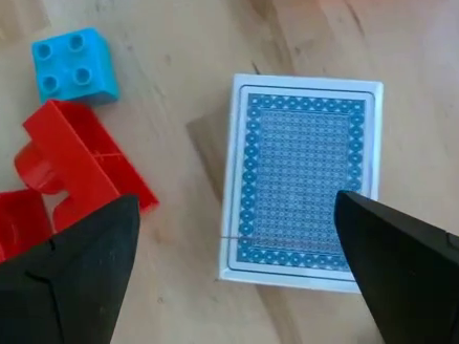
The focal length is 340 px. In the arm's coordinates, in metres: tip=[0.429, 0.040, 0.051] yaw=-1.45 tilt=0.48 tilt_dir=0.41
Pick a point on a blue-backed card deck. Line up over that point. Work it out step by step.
Blue-backed card deck: at (302, 176)
Where the gripper would land: (250, 204)
Gap right in the picture ≈ 0.023 m
Gap up in the picture ≈ 0.012 m
Picture right, in the arm's axes = (cos(yaw), sin(yaw)) = (cos(-1.45), sin(-1.45)) = (0.121, -0.993)
Picture up, in the arm's axes = (-sin(yaw), cos(yaw)) = (0.993, 0.121)
Move = gap right × picture right + gap up × picture up = 0.023 × (0.121, -0.993) + 0.012 × (0.993, 0.121) = (0.015, -0.021) m
Target = tip + move = (0.429, 0.040) + (0.015, -0.021) = (0.444, 0.019) m
Distance to move = √(0.015² + (-0.021)²) = 0.026 m
Lined up to begin with (within 0.02 m)? 0.026 ≥ 0.02, so no
